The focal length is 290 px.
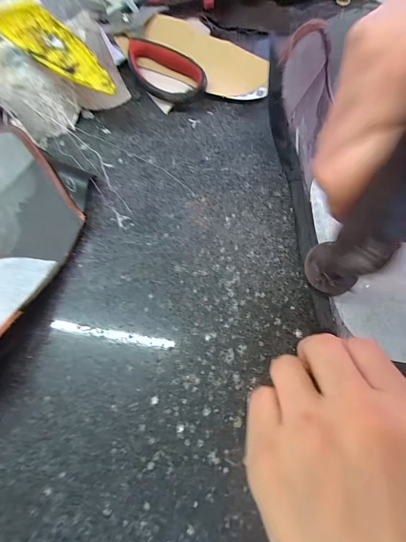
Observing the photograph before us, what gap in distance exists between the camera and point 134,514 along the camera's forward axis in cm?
15.6

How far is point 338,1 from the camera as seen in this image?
0.32 metres

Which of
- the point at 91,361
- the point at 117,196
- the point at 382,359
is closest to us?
the point at 382,359

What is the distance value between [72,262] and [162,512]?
0.16 m

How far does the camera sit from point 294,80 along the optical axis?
19.7cm

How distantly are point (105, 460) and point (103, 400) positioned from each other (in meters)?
0.03

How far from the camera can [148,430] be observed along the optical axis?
17.0cm

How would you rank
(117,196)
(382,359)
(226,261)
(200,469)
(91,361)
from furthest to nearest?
(117,196), (226,261), (91,361), (200,469), (382,359)

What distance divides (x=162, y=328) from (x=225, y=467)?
85 millimetres

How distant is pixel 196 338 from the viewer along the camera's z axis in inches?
7.45

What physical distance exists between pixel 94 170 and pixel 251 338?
181 mm

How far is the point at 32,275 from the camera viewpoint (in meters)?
0.19

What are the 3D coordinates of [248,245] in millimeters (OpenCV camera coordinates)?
(34, -19, 212)

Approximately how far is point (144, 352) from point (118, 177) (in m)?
0.14

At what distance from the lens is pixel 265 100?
0.26 metres

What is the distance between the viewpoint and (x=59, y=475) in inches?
6.43

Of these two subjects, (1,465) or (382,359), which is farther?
(1,465)

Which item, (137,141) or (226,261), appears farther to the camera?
(137,141)

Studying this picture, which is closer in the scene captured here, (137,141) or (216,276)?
(216,276)

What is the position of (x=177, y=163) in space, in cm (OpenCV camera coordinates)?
(-2.1, -8.9, 24.1)

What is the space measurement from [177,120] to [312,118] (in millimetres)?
113

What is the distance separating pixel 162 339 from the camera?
19.0 centimetres

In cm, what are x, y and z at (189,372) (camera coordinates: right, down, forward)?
(-0.8, 6.2, 18.2)
